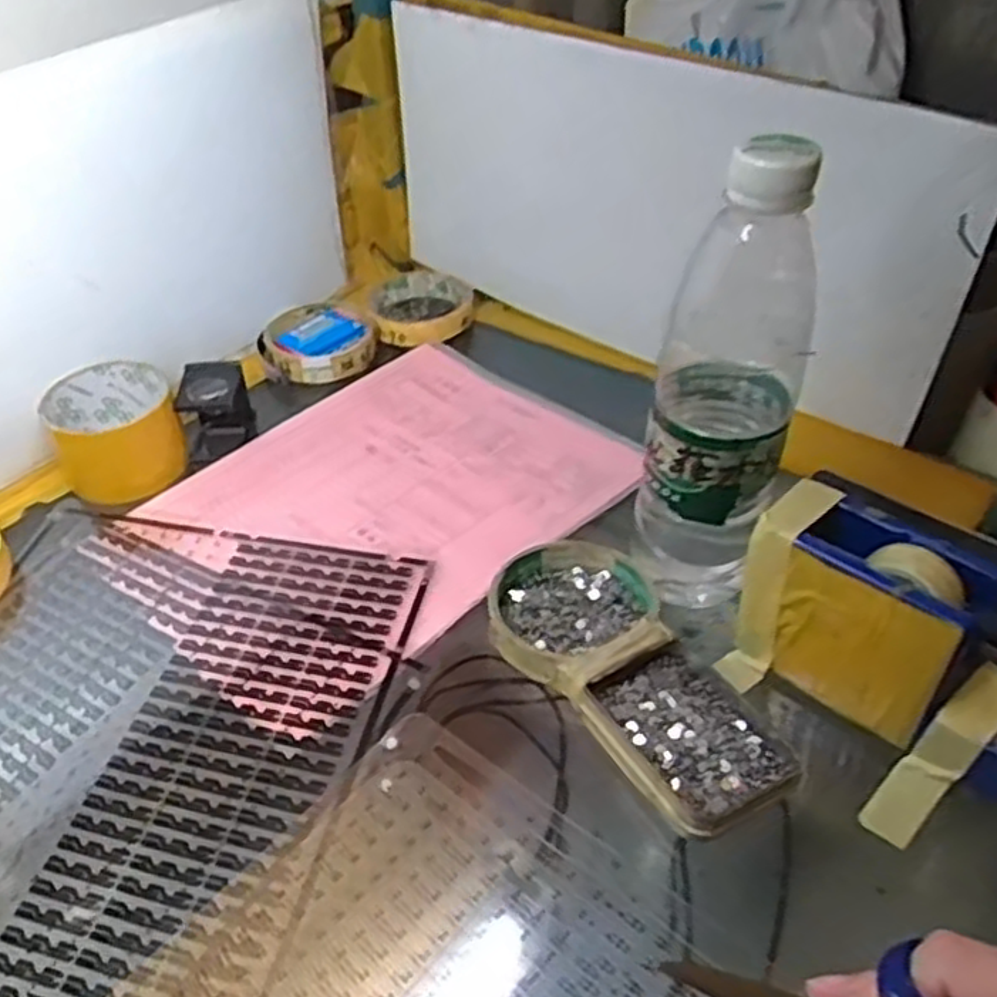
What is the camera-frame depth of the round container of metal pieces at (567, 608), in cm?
45.1
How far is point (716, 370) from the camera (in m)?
0.374
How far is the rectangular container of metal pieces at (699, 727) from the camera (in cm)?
40.0
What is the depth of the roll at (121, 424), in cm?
57.3
